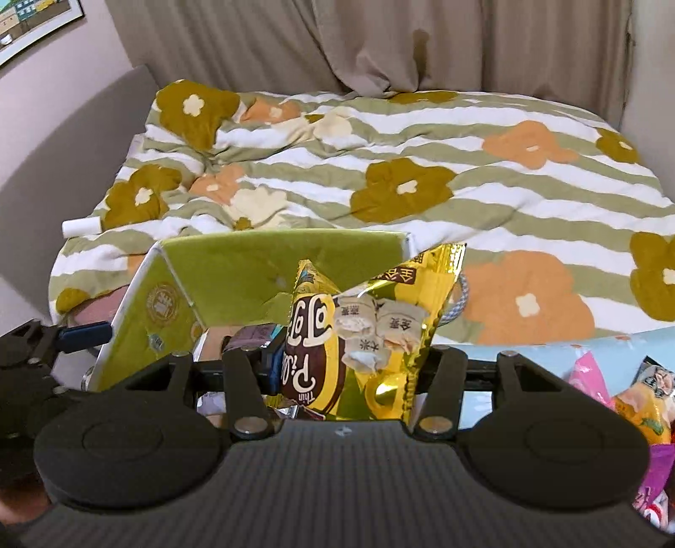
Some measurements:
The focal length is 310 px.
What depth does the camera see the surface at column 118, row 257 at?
About 63 cm.
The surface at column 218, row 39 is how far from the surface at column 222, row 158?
My estimate is 61 cm.
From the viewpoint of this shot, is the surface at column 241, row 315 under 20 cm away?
no
